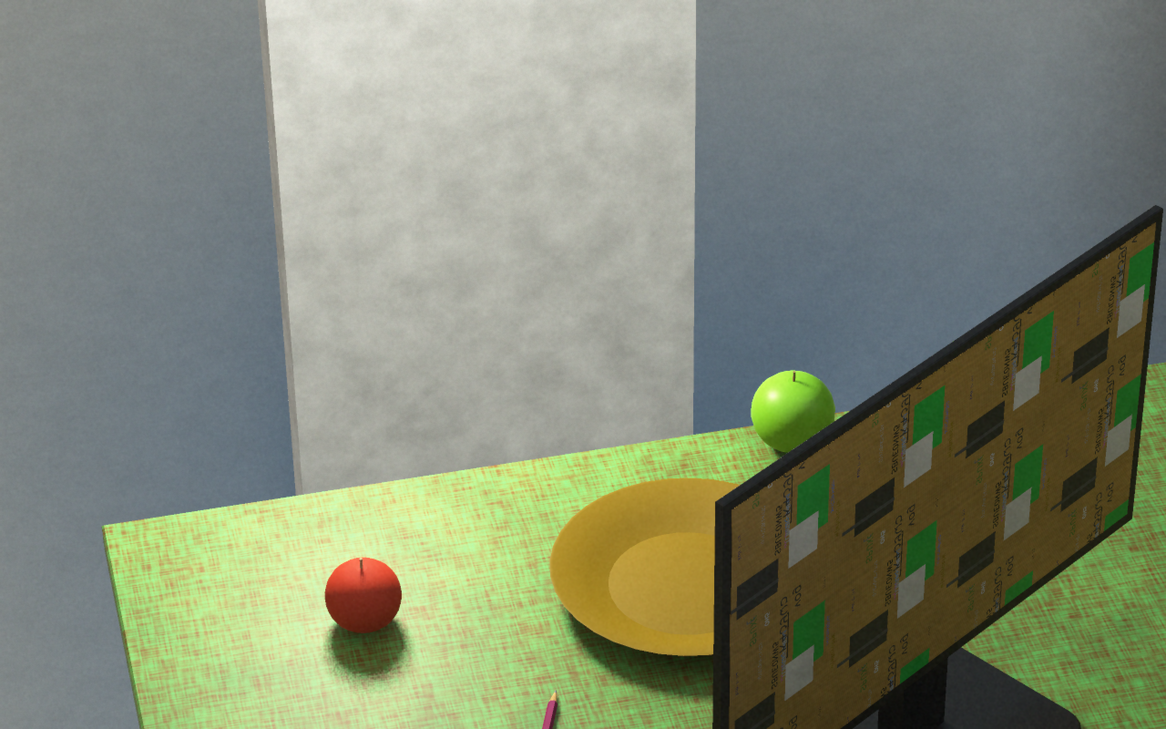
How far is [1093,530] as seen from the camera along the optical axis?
9.848 ft

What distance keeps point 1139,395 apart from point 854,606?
355 mm

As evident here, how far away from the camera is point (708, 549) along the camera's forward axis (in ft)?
10.37

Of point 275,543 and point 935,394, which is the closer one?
point 935,394

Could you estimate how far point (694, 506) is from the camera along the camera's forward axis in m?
3.19

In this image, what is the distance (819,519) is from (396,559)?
59.8cm

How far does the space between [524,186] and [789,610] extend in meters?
1.58

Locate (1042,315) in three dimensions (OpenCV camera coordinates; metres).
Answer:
(0.353, -0.037, 2.786)

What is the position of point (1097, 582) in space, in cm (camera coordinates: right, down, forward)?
(44.3, 18.8, 312.5)

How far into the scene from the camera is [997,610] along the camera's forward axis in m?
2.94

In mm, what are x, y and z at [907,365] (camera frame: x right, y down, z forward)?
(441, 2, 4930)

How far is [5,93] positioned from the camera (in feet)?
18.08

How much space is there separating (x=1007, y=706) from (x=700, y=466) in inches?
16.30

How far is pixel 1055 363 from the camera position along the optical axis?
2.83 metres

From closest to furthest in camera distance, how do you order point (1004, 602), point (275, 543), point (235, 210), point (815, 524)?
1. point (815, 524)
2. point (1004, 602)
3. point (275, 543)
4. point (235, 210)

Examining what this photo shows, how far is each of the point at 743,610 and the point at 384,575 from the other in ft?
1.65

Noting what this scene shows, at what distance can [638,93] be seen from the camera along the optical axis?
13.687 ft

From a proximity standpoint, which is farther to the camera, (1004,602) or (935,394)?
(1004,602)

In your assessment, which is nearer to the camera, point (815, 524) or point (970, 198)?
point (815, 524)

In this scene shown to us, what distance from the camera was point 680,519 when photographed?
10.457 ft

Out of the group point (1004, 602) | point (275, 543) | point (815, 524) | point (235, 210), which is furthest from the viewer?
point (235, 210)

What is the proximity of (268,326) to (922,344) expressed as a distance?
0.90 m

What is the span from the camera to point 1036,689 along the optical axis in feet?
9.90
